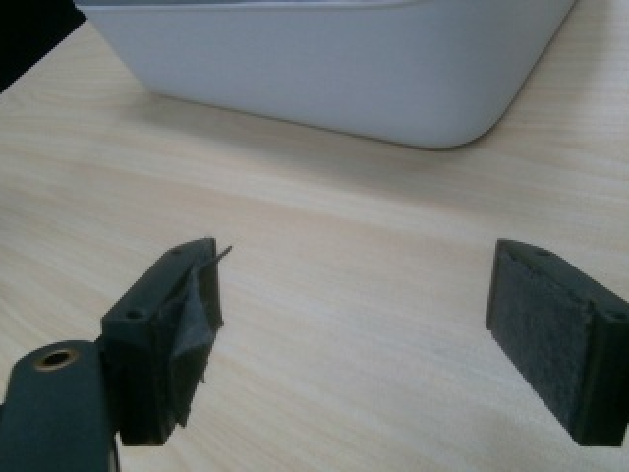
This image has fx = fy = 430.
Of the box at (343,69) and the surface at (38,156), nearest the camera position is the box at (343,69).
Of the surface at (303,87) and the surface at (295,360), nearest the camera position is the surface at (295,360).
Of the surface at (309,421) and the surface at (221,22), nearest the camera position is the surface at (309,421).
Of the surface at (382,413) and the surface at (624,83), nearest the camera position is the surface at (382,413).
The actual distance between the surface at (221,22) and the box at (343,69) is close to 7.3 centimeters.
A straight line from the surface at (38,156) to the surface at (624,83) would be 40.9 centimeters long.
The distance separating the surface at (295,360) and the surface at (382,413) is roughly 4.1 centimeters.
